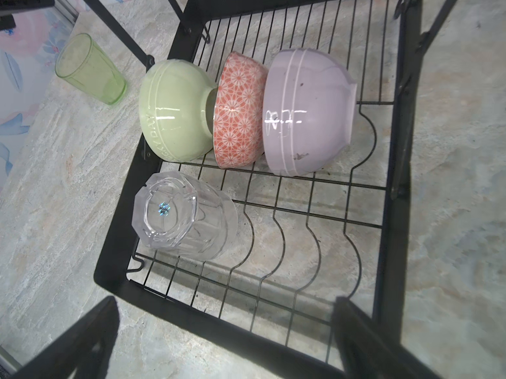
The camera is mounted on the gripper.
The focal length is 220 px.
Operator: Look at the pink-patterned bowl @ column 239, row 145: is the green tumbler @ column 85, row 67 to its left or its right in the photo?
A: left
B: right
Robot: A
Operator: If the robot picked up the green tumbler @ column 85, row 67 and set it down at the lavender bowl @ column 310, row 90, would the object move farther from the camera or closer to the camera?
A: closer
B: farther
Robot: A
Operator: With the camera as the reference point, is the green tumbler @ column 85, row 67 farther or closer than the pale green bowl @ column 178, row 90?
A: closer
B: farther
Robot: B
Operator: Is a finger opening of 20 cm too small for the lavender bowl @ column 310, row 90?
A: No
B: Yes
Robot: A
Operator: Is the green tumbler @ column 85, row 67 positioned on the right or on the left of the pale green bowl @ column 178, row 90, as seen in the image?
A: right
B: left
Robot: B
